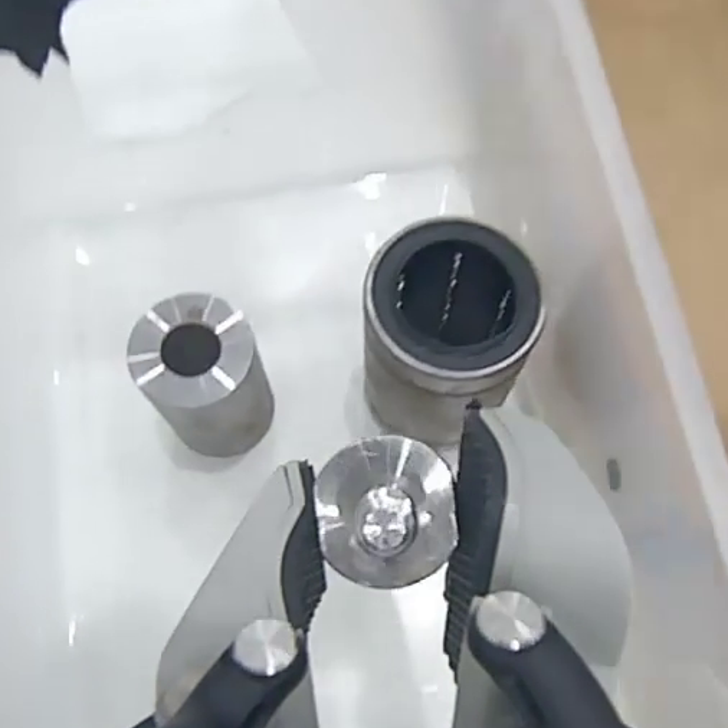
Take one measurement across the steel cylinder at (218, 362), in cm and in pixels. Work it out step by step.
True size ~ 3.5 cm
Edge pixels: (159, 410), (253, 335)
Apparent size = sqrt((253 - 159)**2 + (410 - 335)**2) = 120 px
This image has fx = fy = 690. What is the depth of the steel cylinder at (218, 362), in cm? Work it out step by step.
Distance = focal length * true size / apparent size = 690 * 3.5 / 120 = 20.1 cm
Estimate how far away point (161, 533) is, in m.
0.240
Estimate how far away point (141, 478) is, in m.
0.245
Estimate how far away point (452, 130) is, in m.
0.267
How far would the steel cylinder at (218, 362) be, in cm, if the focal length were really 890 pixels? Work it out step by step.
Distance = focal length * true size / apparent size = 890 * 3.5 / 120 = 26.0 cm
